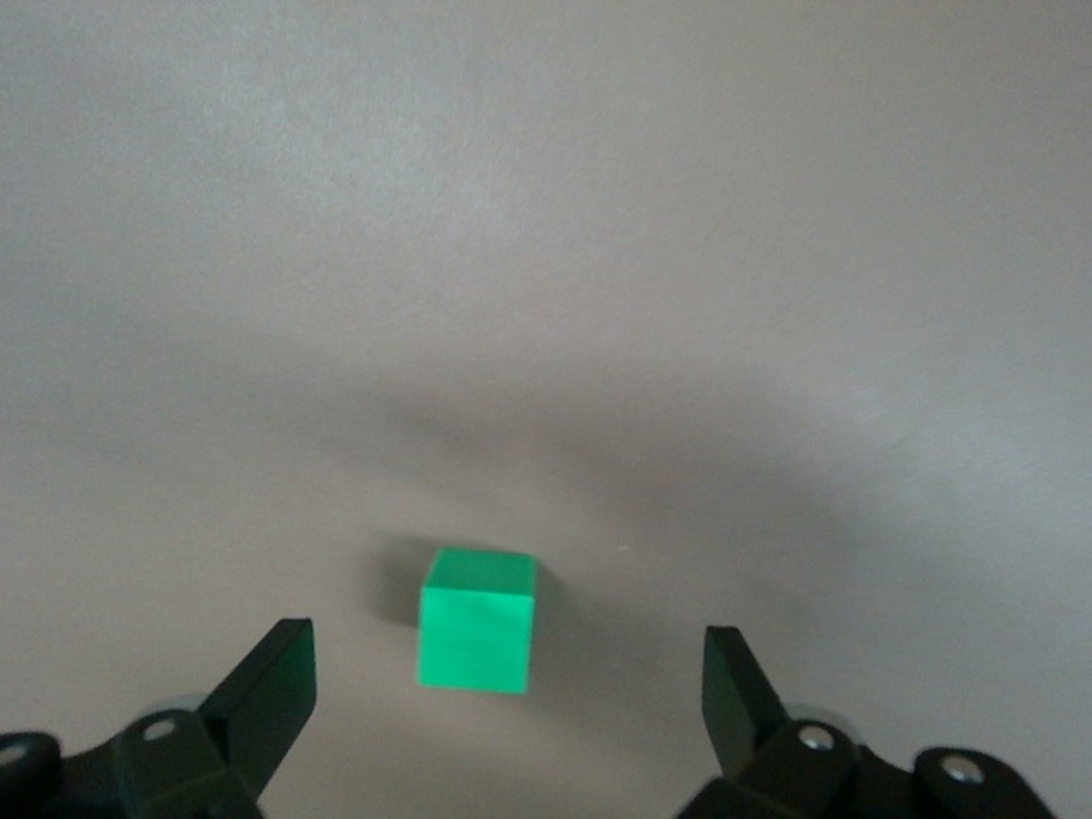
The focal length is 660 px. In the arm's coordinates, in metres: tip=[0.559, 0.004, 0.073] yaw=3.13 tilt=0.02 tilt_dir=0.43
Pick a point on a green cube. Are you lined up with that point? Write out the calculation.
Green cube: at (480, 592)
Where the gripper would land: (519, 613)
Error right in the image ≈ -0.011 m
Error up in the image ≈ 0.006 m
Image right, in the arm's axes = (cos(yaw), sin(yaw)) = (cos(3.13), sin(3.13)) = (-1.000, 0.012)
Image up, in the arm's axes = (-sin(yaw), cos(yaw)) = (-0.012, -1.000)
Move = error right · image right + error up · image up = -0.011 · (-1.000, 0.012) + 0.006 · (-0.012, -1.000) = (0.011, -0.006) m
New position = tip + move = (0.559, 0.004) + (0.011, -0.006) = (0.570, -0.002) m
Distance to move = √(0.011² + (-0.006)²) = 0.013 m
Lined up (within 0.02 m)? 0.013 < 0.02, so yes
